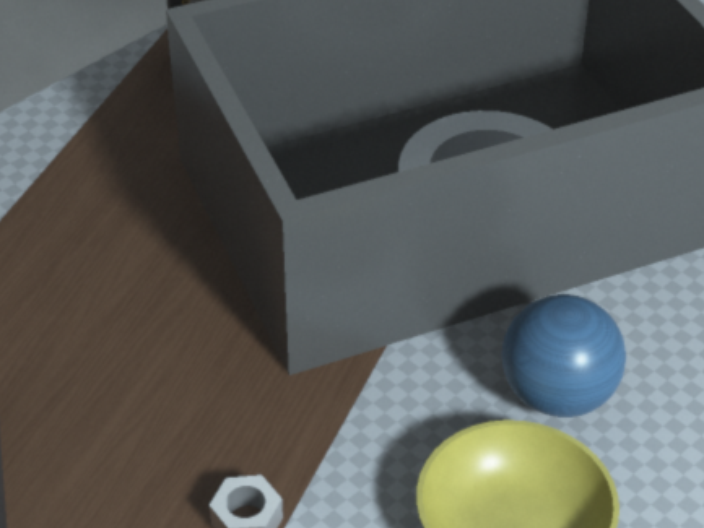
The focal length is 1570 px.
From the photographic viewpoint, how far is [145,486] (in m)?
0.832

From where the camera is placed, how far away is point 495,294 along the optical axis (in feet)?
2.990

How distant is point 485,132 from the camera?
1.000 meters

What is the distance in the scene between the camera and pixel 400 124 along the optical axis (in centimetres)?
104.0

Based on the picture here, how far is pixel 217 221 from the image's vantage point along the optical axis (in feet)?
3.152

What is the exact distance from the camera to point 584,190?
2.888 ft

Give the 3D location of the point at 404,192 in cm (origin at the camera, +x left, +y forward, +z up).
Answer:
(-2.7, 82.4, 3.8)

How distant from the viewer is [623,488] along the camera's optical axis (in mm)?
833

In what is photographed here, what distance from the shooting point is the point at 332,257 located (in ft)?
2.742

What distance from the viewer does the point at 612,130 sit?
0.855 meters
